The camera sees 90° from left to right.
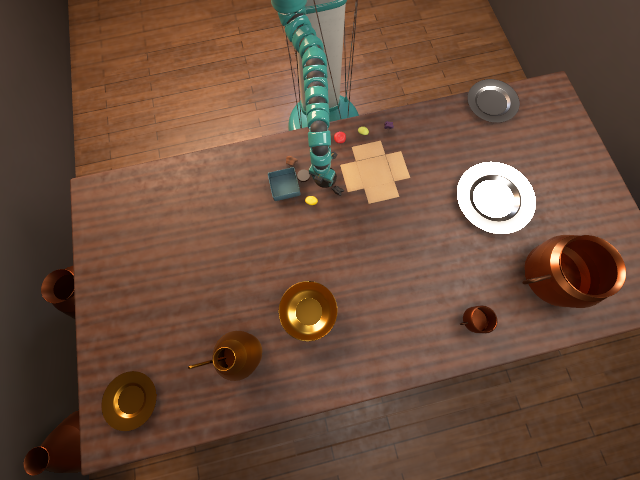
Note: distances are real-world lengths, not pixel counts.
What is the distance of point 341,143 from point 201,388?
127.3 cm

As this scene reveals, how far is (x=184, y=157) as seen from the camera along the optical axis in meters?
1.601

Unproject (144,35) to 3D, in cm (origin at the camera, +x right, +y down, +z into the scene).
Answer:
(-154.8, -180.4, 284.5)

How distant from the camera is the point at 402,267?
144.0cm

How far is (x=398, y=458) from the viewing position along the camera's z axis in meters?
1.959

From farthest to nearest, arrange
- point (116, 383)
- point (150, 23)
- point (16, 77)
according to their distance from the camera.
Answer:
point (150, 23) > point (16, 77) > point (116, 383)

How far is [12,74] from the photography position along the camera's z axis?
210.6 centimetres

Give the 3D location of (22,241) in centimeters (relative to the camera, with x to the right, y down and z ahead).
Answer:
(-173.8, 0.9, 188.5)

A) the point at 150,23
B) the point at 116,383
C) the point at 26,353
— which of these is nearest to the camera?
the point at 116,383

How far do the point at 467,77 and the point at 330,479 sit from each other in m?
3.109

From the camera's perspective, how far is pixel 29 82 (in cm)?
224.0

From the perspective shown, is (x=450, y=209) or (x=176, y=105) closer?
(x=450, y=209)

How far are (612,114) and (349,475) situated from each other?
2791 millimetres

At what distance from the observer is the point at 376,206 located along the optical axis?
4.980 feet

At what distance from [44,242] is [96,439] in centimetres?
138.7

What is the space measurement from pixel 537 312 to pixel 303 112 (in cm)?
189.9

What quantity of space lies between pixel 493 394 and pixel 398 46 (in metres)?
2.774

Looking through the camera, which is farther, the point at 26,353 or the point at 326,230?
the point at 26,353

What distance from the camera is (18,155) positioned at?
78.79 inches

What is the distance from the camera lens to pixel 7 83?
6.720 feet

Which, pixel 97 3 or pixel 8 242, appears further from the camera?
pixel 97 3

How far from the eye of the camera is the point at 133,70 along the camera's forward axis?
2.748 m

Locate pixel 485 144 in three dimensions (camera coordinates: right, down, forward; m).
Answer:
(0.818, -0.472, 1.596)
